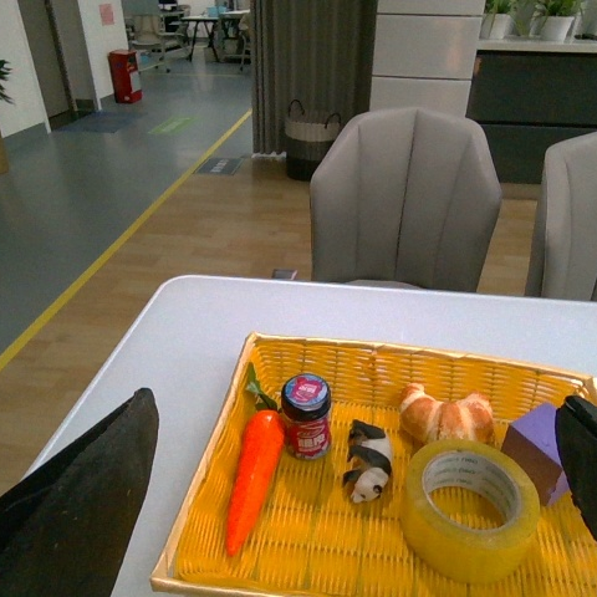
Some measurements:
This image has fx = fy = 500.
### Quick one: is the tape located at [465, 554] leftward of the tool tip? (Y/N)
N

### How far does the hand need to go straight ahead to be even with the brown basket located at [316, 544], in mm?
187

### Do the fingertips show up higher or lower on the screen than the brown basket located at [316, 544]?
higher

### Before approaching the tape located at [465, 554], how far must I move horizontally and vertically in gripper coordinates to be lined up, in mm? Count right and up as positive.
[113, -284]

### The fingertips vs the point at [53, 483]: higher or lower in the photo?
higher

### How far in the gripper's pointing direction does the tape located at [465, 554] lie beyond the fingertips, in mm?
154

